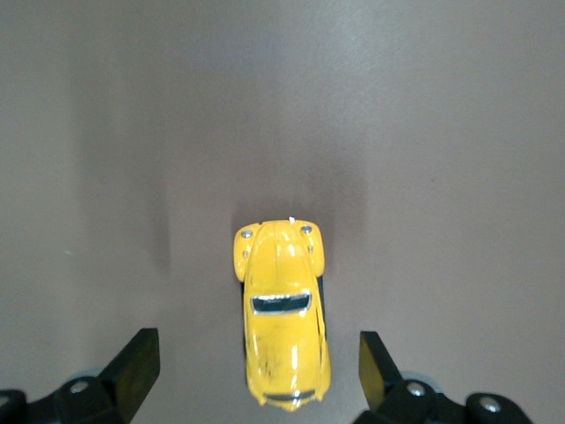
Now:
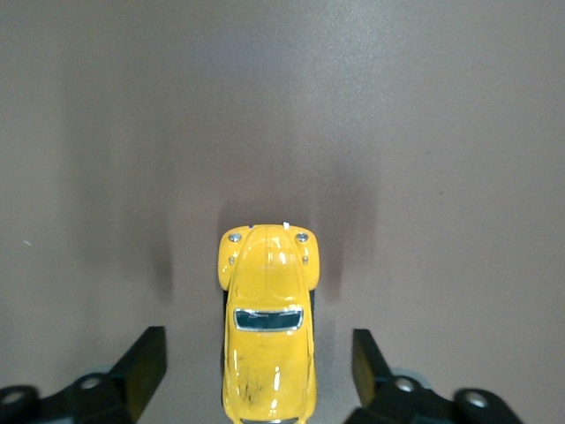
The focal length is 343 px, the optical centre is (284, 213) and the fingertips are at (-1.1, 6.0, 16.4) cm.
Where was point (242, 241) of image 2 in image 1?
[253, 237]
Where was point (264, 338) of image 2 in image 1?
[279, 320]
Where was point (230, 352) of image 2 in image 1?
[250, 334]
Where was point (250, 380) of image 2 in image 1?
[268, 357]
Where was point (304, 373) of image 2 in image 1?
[316, 349]
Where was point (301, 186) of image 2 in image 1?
[302, 183]
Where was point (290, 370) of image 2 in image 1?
[304, 347]
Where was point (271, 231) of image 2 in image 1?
[278, 226]
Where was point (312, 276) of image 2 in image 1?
[317, 263]
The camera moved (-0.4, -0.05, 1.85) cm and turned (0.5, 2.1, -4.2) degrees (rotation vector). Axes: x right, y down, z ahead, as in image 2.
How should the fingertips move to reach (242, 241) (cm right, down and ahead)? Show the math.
Match in image 1: (253, 237)
Lens distortion: small
With the camera's turn undone = (253, 237) rotated by (-0.5, -2.1, 4.2) degrees = (238, 237)
Parallax in x = 238 - 242 = -4 px, too small to triangulate
Depth ≈ 15.3 cm
Right of the camera = (x - centre x) · depth / focal length = (242 - 284) · 15.3 / 343 = -1.9 cm
Down from the camera = (y - centre y) · depth / focal length = (241 - 213) · 15.3 / 343 = 1.2 cm
From the fingertips = (right, down, depth) - fingertips = (-1.9, 1.2, 15.3) - (-1.1, 6.0, 16.4) = (-0.8, -4.8, -1.1) cm
Would closing now pinch that exact spot? no
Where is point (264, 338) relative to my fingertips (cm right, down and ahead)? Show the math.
Match in image 1: (279, 320)
Lens distortion: small
With the camera's turn undone = (279, 320) rotated by (-0.5, -2.1, 4.2) degrees = (258, 322)
Parallax in y = 322 - 338 = -16 px
Pixels from centre = 322 - 213 = 109 px
Depth = (focal length · move down - pixels from centre · move ahead) / parallax = (343 · (-0.05) - 109 · 1.85) / (-16) = (-17.15 - 201.65) / (-16) = -218.8 / (-16) = 13.7 cm
Right of the camera = (x - centre x) · depth / focal length = (264 - 284) · 13.7 / 343 = -0.8 cm
Down from the camera = (y - centre y) · depth / focal length = (338 - 213) · 13.7 / 343 = 5.0 cm
From the fingertips = (right, down, depth) - fingertips = (-0.8, 5.0, 13.7) - (-1.1, 6.0, 16.4) = (0.3, -1.0, -2.7) cm
Would closing now pinch that exact spot? maybe
